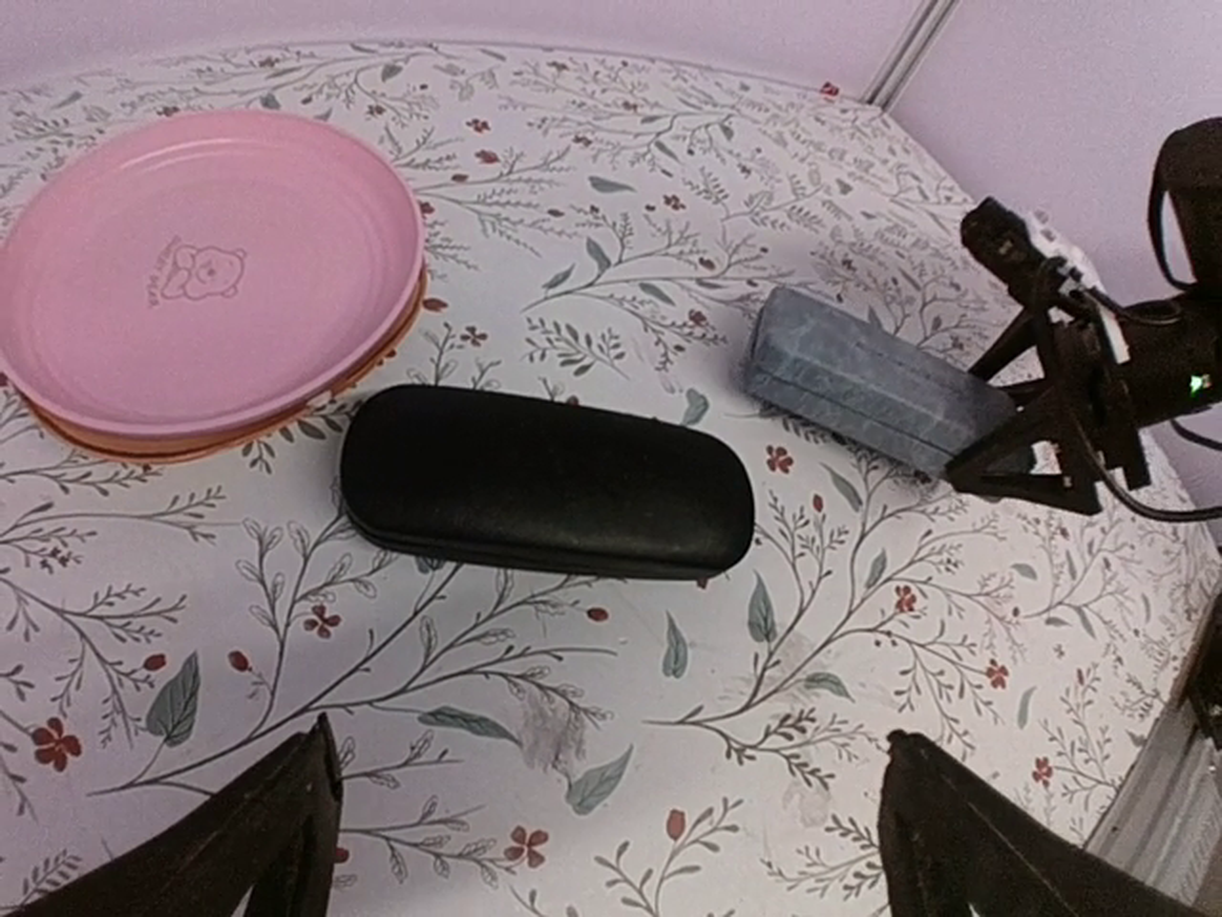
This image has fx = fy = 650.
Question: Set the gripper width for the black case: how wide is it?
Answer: I'd put it at 6.0cm.

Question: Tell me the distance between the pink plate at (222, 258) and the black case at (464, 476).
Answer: My estimate is 16.0cm.

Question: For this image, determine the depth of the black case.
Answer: The black case sits about 21.9cm away.

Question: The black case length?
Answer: It's about 15.6cm long.

